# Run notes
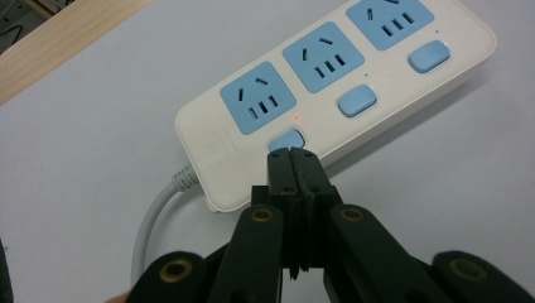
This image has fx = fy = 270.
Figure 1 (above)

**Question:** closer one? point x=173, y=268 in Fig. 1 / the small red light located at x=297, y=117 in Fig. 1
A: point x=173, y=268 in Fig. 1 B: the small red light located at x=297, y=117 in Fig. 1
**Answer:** A

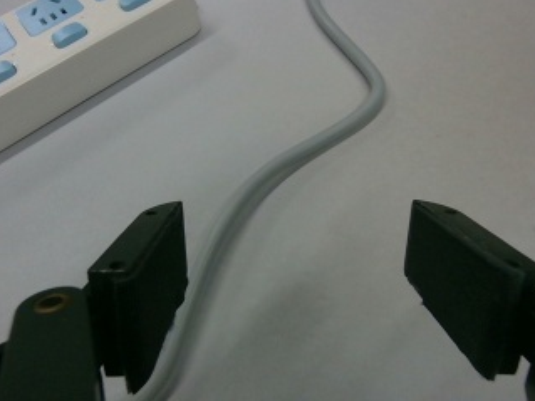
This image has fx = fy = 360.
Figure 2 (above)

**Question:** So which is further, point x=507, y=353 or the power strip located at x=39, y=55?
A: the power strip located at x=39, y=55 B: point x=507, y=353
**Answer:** A

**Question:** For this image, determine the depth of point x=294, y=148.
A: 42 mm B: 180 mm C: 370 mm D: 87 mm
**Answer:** B

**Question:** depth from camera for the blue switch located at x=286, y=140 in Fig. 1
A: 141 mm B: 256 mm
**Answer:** A

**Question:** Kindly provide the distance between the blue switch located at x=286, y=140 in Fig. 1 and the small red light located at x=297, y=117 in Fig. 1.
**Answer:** 14 mm.

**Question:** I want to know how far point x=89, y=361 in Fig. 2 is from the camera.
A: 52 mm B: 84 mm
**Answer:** A

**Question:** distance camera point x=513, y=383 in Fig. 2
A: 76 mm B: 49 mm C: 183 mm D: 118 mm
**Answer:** D

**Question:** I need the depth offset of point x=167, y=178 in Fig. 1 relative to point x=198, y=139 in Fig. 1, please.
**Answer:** 31 mm.

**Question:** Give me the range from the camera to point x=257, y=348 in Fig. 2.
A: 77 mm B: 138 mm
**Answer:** B

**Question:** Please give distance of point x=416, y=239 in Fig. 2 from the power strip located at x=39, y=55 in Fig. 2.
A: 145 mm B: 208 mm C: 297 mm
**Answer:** B

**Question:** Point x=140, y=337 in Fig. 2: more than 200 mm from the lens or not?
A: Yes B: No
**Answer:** B

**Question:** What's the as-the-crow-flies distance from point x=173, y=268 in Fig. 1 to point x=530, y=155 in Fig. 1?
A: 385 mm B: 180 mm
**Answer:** B

